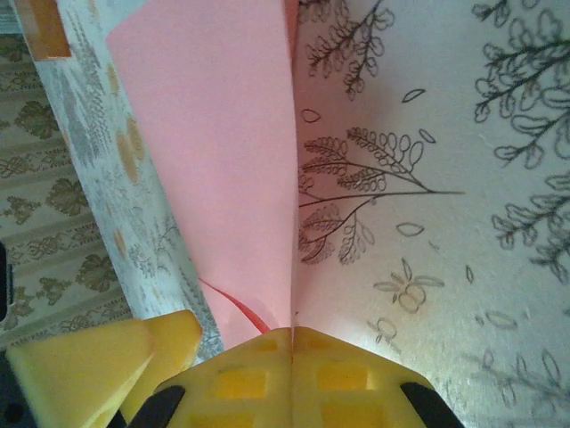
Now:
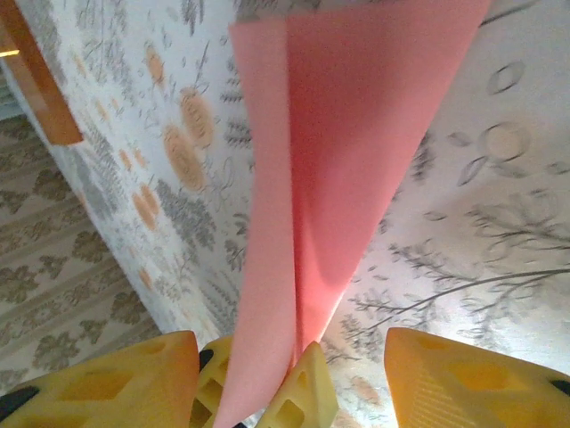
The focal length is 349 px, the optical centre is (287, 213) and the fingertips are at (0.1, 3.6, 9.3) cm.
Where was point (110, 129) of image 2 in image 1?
[100, 33]
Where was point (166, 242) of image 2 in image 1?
[147, 200]
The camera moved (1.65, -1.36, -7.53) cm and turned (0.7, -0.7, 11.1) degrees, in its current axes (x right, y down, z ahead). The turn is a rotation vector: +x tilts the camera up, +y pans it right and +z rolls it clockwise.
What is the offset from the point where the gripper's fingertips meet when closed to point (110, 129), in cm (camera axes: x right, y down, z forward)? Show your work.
In image 1: (100, 33)
Lens distortion: small
With the camera's turn undone = (100, 33) rotated by (-0.7, 0.7, -11.1) degrees = (76, 78)
Parallax in y = 78 - 129 = -51 px
Pixels from centre = 78 - 213 = -135 px
Depth = (focal length * move down - pixels from centre * move ahead) / parallax = (349 * (-1.36) - (-135) * (-7.53)) / (-51) = (-474.64 - 1016.55) / (-51) = -1491.19 / (-51) = 29.2 cm
Right of the camera: about -15.0 cm
Down from the camera: about -7.1 cm
From the fingertips = (right, down, depth) - fingertips = (-15.0, -7.1, 29.2) - (0.1, 3.6, 9.3) = (-15.1, -10.7, 19.9) cm
Would closing now pinch that exact spot? no
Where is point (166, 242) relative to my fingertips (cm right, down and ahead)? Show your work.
In image 1: (147, 200)
Lens distortion: small
With the camera's turn undone = (147, 200) rotated by (-0.7, 0.7, -11.1) degrees = (152, 231)
Parallax in x = 152 - 166 = -14 px
Pixels from centre = 152 - 287 = -135 px
Depth = (focal length * move right - pixels from centre * move ahead) / parallax = (349 * 1.65 - (-135) * (-7.53)) / (-14) = (575.85 - 1016.55) / (-14) = -440.7 / (-14) = 31.5 cm
Right of the camera = (x - centre x) * depth / focal length = (166 - 287) * 31.5 / 349 = -10.9 cm
Down from the camera = (y - centre y) * depth / focal length = (242 - 213) * 31.5 / 349 = 2.6 cm
From the fingertips = (right, down, depth) - fingertips = (-10.9, 2.6, 31.5) - (0.1, 3.6, 9.3) = (-11.0, -1.0, 22.2) cm
Would closing now pinch that exact spot? no
